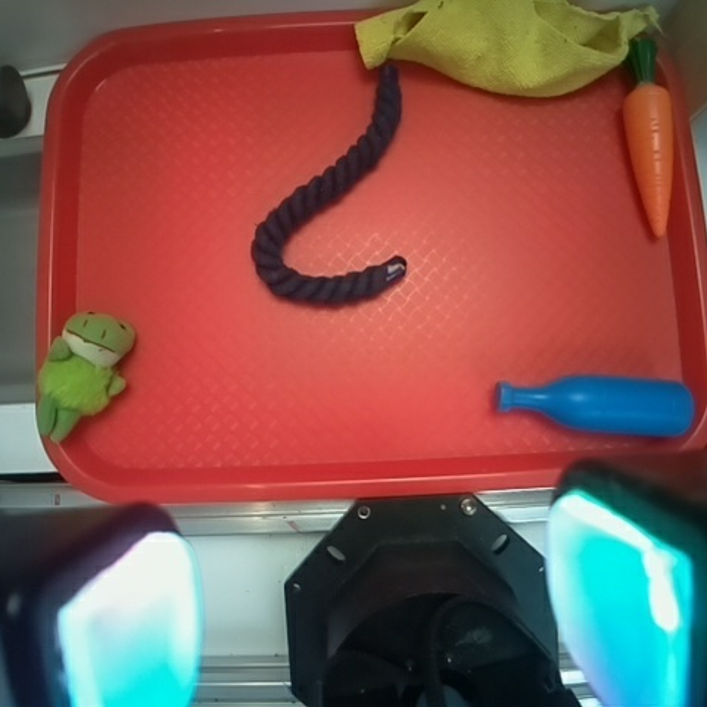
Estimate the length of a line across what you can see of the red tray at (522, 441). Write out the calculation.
True span ~ 42.3 cm
Edge pixels: (39, 272), (704, 234)
Span in the image = sqrt((704 - 39)**2 + (272 - 234)**2) = 666 px
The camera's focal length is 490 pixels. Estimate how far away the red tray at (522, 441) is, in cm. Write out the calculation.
Distance from the camera = focal length * true span / span in the image = 490 * 42.3 / 666 = 31.1 cm
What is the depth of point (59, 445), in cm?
27.6
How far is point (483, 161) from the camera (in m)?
0.314
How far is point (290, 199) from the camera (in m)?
0.295
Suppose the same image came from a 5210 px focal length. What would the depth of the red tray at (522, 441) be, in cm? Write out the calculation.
Distance from the camera = focal length * true span / span in the image = 5210 * 42.3 / 666 = 330.9 cm
